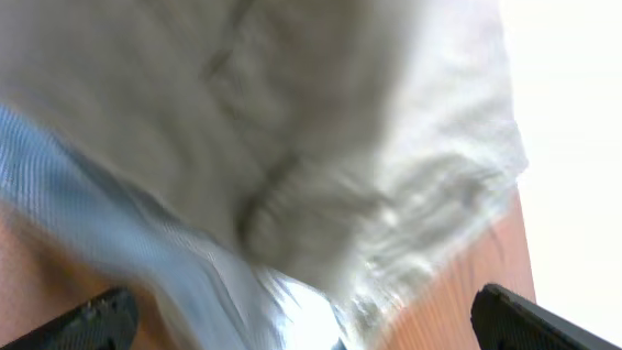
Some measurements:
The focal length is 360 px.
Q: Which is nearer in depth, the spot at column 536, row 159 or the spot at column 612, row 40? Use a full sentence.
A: Between the spot at column 612, row 40 and the spot at column 536, row 159, the nearer to the camera turns out to be the spot at column 612, row 40.
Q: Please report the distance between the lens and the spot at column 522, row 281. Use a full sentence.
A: The spot at column 522, row 281 appears at a camera distance of 0.462 meters.
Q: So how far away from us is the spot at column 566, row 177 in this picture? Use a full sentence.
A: In this image, the depth of the spot at column 566, row 177 is roughly 0.361 meters.
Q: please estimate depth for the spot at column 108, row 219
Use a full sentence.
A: The spot at column 108, row 219 sits 0.091 meters from the camera.
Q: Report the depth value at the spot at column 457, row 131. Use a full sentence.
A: Seen from the camera, the spot at column 457, row 131 lies at a depth of 0.216 meters.
